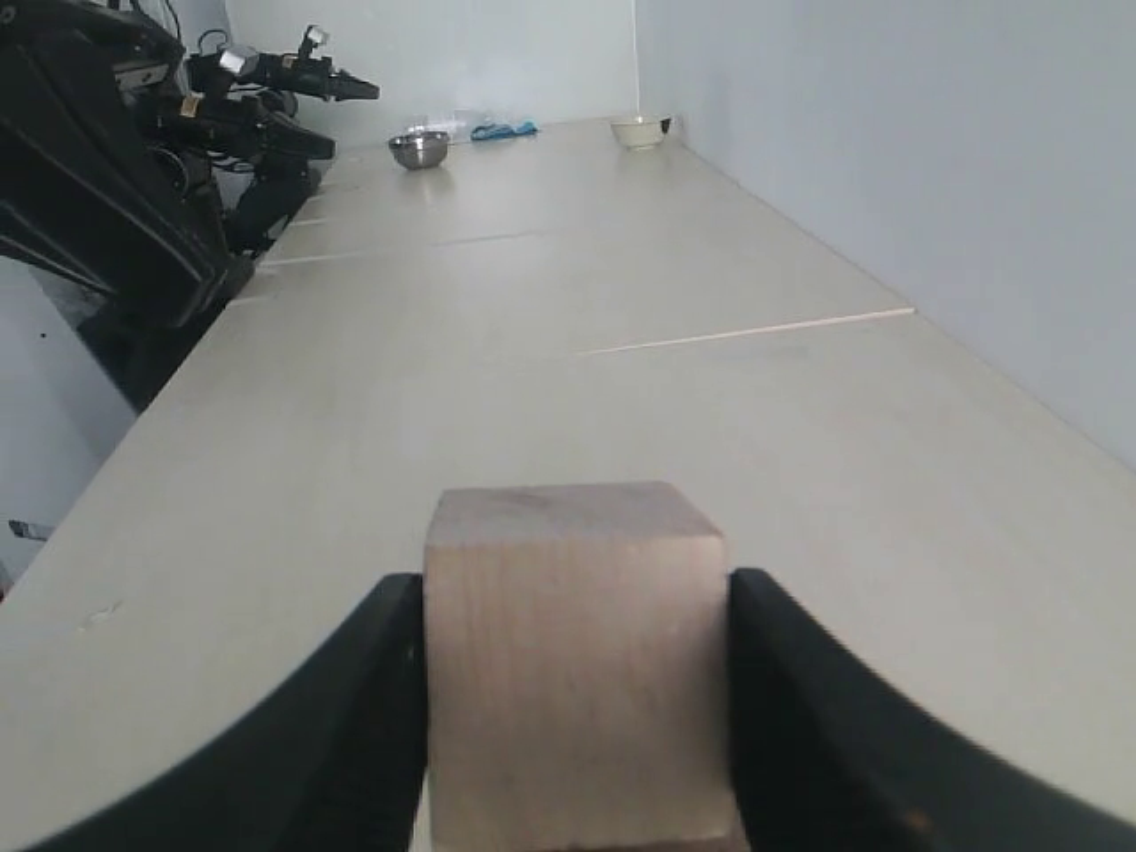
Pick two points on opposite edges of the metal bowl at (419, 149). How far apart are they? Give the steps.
Actual span ~ 10.9 cm
Edges: (392, 154), (448, 146)
Span in the image = sqrt((448 - 392)**2 + (154 - 146)**2) = 57 px
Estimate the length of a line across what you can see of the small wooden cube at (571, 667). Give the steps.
Actual span ~ 3.6 cm
Edges: (428, 673), (724, 662)
Span in the image = sqrt((724 - 428)**2 + (673 - 662)**2) = 296 px
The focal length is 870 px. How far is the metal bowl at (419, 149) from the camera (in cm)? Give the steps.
Distance = focal length * actual span / span in the image = 870 * 10.9 / 57 = 166.4 cm
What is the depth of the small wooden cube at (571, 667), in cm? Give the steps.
Distance = focal length * actual span / span in the image = 870 * 3.6 / 296 = 10.6 cm
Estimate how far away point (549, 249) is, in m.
1.091
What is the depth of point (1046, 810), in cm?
6.4
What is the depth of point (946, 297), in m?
0.726
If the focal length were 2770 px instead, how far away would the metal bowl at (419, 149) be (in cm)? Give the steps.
Distance = focal length * actual span / span in the image = 2770 * 10.9 / 57 = 529.7 cm
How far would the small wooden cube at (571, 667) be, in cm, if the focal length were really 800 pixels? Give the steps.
Distance = focal length * actual span / span in the image = 800 * 3.6 / 296 = 9.7 cm
